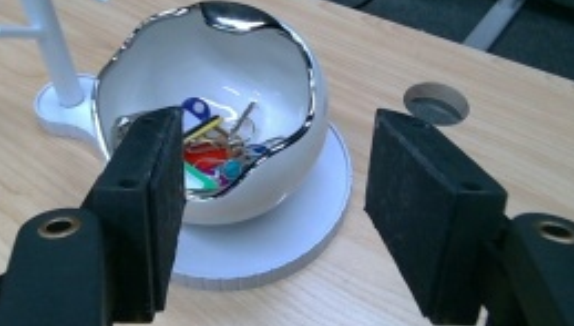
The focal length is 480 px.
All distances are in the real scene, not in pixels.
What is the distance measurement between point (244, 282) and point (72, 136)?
0.599 ft

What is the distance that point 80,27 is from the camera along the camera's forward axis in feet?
1.476

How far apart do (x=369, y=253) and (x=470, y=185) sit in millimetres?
235

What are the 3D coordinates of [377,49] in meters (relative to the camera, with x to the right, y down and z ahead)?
(0.080, -0.101, 0.433)

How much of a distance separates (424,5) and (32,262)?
171.6cm

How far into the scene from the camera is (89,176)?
1.101 feet

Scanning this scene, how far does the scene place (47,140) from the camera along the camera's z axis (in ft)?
1.167

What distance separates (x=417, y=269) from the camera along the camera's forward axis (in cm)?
8.7

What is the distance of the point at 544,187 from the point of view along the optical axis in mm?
342

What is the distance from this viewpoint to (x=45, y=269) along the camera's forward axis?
5.8cm

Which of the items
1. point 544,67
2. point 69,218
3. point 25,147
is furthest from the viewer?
point 544,67

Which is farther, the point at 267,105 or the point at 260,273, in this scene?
the point at 267,105

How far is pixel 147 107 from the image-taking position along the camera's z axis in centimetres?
31.1

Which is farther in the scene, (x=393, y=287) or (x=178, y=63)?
(x=178, y=63)

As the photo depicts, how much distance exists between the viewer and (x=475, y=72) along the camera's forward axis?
417mm

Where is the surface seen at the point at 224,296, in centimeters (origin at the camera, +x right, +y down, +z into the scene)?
(-3.7, 7.7, 28.4)

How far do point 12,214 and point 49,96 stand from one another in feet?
0.341

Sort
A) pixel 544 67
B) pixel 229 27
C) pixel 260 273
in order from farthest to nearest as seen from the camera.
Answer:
pixel 544 67
pixel 260 273
pixel 229 27

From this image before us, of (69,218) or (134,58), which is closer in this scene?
(69,218)

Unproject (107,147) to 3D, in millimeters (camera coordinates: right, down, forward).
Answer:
(-101, -9, 261)

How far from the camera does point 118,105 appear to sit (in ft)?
0.939

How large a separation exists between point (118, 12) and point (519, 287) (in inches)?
18.89
